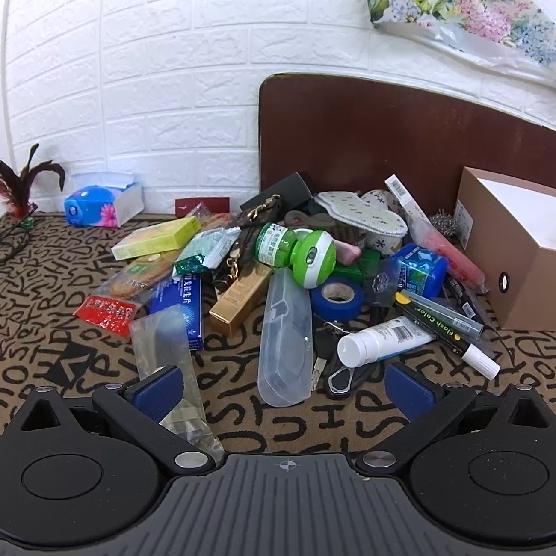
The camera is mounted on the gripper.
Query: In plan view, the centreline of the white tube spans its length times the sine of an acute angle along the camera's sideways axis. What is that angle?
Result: 63 deg.
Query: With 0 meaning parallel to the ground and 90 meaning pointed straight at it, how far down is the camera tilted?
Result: 35 deg.
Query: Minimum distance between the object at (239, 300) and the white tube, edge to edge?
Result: 98mm.
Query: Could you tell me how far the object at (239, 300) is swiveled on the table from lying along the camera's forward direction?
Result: 30 deg.
